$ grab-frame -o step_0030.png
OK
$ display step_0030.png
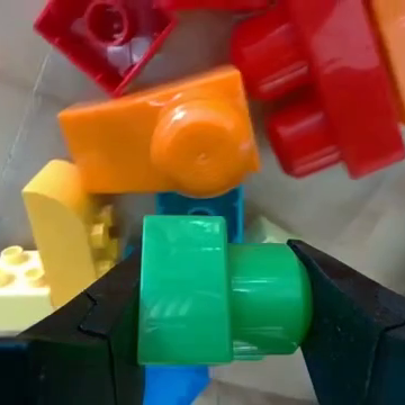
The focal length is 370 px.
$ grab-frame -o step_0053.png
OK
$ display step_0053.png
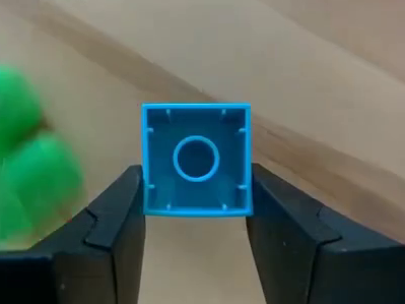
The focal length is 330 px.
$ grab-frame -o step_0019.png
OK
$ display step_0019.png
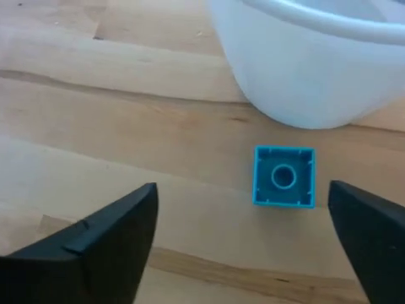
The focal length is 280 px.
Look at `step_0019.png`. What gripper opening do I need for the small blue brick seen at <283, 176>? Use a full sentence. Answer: In reality, the small blue brick seen at <283, 176> is 3.3cm wide.
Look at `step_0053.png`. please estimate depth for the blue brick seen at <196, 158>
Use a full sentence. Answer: Measured from the camera, the blue brick seen at <196, 158> is 9.7cm away.
